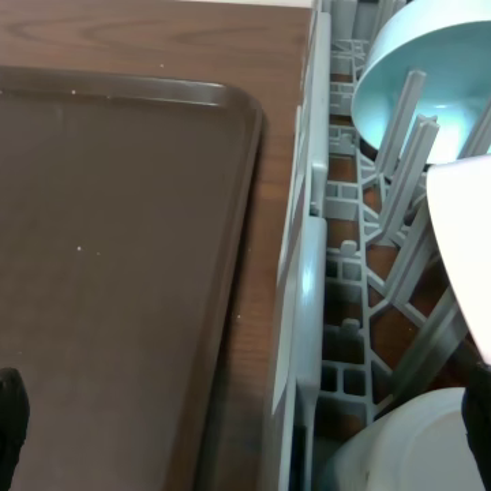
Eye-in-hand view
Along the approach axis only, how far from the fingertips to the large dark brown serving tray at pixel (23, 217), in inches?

8.1

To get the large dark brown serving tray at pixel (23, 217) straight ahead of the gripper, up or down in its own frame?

down

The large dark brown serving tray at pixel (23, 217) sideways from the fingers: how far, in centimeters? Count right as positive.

-14.4

